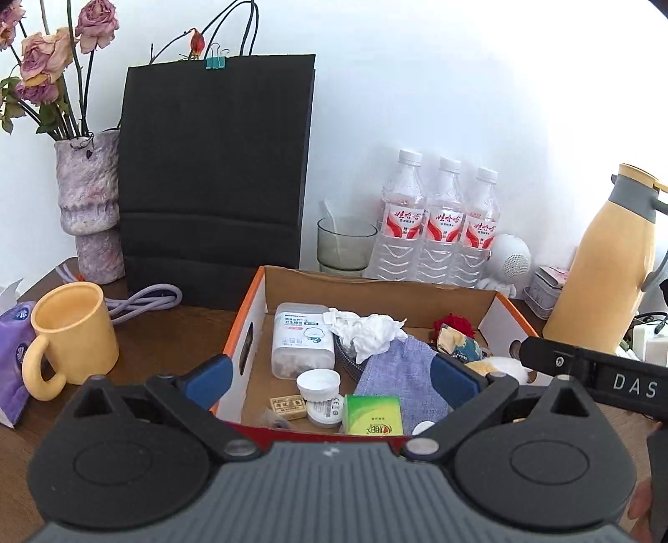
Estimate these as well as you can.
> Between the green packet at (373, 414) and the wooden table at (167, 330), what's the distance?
Approximately 26.9 centimetres.
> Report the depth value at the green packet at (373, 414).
Approximately 24.9 centimetres.
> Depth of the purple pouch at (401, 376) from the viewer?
Approximately 30.3 centimetres.
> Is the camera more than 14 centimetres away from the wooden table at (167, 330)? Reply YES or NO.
YES.
